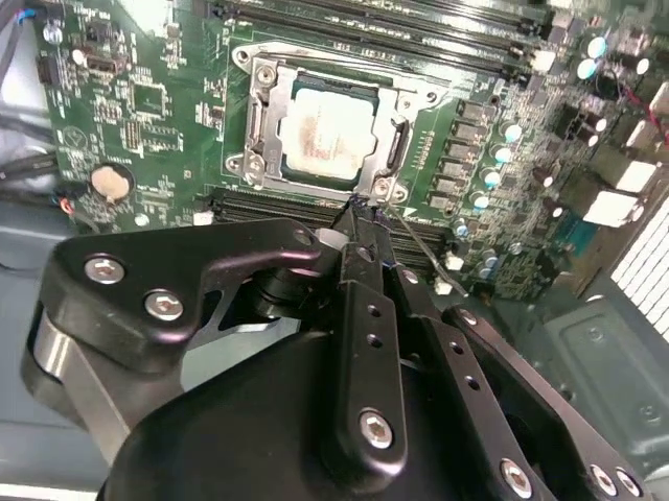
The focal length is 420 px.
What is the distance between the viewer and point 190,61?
0.647 ft

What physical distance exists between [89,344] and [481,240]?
0.23 meters

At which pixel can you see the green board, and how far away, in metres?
[147,104], 0.209 metres

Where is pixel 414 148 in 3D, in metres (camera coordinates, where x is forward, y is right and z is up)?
(0.221, 0.044, 0.053)

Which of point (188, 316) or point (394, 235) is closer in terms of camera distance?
point (188, 316)

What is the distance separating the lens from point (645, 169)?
19.8cm

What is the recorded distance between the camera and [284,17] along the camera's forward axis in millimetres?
184

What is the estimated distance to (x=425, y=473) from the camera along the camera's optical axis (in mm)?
67

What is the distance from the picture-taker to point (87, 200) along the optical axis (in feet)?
0.79

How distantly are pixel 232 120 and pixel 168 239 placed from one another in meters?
0.14

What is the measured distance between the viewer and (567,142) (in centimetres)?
21.8

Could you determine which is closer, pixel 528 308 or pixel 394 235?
pixel 394 235

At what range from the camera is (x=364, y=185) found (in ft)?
0.74

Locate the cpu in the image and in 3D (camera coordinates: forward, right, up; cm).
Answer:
(329, 130), at (20.8, -0.1, 5.9)

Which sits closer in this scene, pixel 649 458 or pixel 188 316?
pixel 188 316

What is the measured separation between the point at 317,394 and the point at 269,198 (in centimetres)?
17.6

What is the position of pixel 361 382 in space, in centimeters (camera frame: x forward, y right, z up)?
(7.0, 0.5, -2.3)

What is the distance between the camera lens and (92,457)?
14.6 cm

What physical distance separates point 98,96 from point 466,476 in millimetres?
228

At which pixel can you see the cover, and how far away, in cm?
[262,116], 20.6 cm
